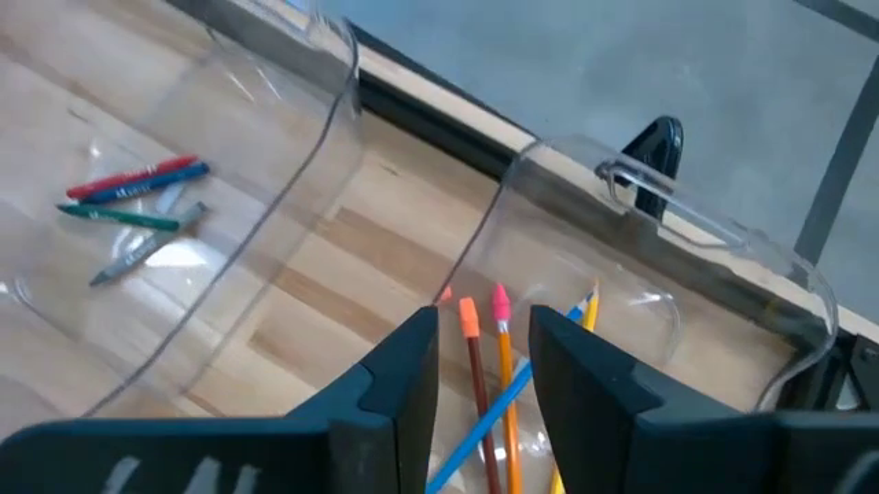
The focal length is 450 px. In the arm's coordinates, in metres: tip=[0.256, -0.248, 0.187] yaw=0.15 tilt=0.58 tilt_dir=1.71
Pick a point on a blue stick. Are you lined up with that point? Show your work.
Blue stick: at (464, 448)
Where the gripper would land: (462, 340)
Offset right in the picture ~ 0.001 m
Offset up in the picture ~ -0.067 m
Picture right, in the arm's axes = (cos(yaw), sin(yaw)) = (cos(0.15), sin(0.15)) = (0.989, 0.149)
Picture up, in the arm's axes = (-sin(yaw), cos(yaw)) = (-0.149, 0.989)
Move = offset right * picture right + offset up * picture up = 0.001 * (0.989, 0.149) + (-0.067) * (-0.149, 0.989) = (0.011, -0.066) m
New position = tip + move = (0.256, -0.248) + (0.011, -0.066) = (0.267, -0.314) m
Distance to move = sqrt(0.011**2 + (-0.066)**2) = 0.067 m
Lined up (within 0.02 m)? 0.067 >= 0.02, so no
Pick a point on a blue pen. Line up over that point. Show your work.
Blue pen: at (154, 183)
Where the gripper would land: (462, 340)
Offset right in the picture ~ -0.215 m
Offset up in the picture ~ 0.107 m
Picture right, in the arm's axes = (cos(yaw), sin(yaw)) = (cos(0.15), sin(0.15)) = (0.989, 0.149)
Picture up, in the arm's axes = (-sin(yaw), cos(yaw)) = (-0.149, 0.989)
Move = offset right * picture right + offset up * picture up = -0.215 * (0.989, 0.149) + 0.107 * (-0.149, 0.989) = (-0.229, 0.074) m
New position = tip + move = (0.256, -0.248) + (-0.229, 0.074) = (0.027, -0.174) m
Distance to move = sqrt((-0.229)**2 + 0.074**2) = 0.241 m
Already lined up (within 0.02 m)? 0.241 >= 0.02, so no
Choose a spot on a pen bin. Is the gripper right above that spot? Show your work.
Pen bin: at (135, 88)
Where the gripper would land: (462, 340)
Offset right in the picture ~ -0.242 m
Offset up in the picture ~ 0.183 m
Picture right, in the arm's axes = (cos(yaw), sin(yaw)) = (cos(0.15), sin(0.15)) = (0.989, 0.149)
Picture up, in the arm's axes = (-sin(yaw), cos(yaw)) = (-0.149, 0.989)
Move = offset right * picture right + offset up * picture up = -0.242 * (0.989, 0.149) + 0.183 * (-0.149, 0.989) = (-0.267, 0.145) m
New position = tip + move = (0.256, -0.248) + (-0.267, 0.145) = (-0.011, -0.103) m
Distance to move = sqrt((-0.267)**2 + 0.145**2) = 0.304 m
Lined up (within 0.02 m)? 0.304 >= 0.02, so no
